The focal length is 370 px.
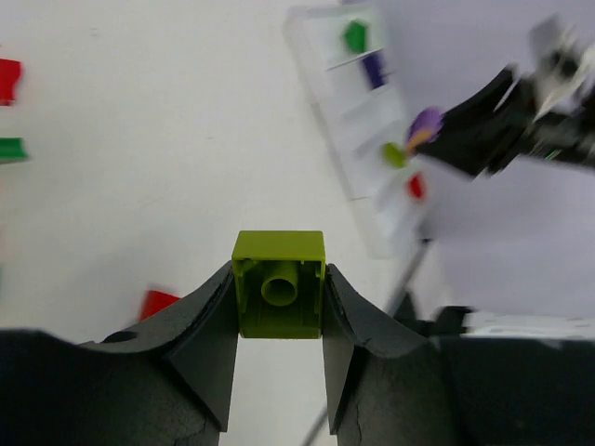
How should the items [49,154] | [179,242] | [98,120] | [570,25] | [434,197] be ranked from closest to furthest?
[49,154] → [98,120] → [179,242] → [570,25] → [434,197]

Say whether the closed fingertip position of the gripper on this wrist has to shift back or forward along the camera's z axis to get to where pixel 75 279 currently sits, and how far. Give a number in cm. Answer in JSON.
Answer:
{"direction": "forward", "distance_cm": 16.3}

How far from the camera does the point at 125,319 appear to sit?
0.341m

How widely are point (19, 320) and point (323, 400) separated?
0.429 m

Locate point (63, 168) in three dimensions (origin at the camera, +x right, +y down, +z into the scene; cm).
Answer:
(-20.3, -4.9, 31.4)

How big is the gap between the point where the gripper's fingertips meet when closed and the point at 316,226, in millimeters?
443

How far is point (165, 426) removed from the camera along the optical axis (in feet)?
0.224

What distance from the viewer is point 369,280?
70.7 centimetres

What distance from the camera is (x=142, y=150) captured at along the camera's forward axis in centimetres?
37.2

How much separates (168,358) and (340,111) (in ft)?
2.187

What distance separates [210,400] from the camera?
93 mm

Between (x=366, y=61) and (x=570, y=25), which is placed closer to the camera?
(x=570, y=25)

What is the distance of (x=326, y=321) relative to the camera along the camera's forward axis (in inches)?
4.52

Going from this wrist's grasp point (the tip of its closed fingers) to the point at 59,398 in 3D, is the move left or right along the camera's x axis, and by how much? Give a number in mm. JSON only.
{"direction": "left", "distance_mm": 21}

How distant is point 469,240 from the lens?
84.2cm

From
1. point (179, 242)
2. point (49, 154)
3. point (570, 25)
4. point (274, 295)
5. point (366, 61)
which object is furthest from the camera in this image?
point (366, 61)

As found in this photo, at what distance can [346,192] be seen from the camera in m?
0.648

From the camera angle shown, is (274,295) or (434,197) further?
(434,197)

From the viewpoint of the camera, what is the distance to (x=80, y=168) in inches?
12.78

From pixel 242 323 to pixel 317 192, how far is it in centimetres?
47.9

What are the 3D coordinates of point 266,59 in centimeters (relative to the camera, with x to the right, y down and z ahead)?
(-4.4, -24.7, 53.7)

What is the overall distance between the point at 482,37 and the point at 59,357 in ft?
2.598

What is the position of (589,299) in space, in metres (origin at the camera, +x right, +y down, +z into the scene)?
(0.620, 0.157, 0.760)

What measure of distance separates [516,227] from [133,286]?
0.758 metres

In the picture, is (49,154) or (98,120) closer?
(49,154)

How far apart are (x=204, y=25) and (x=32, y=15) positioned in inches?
7.72

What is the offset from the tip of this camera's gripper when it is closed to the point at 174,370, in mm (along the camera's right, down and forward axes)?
(-16, 9, -83)
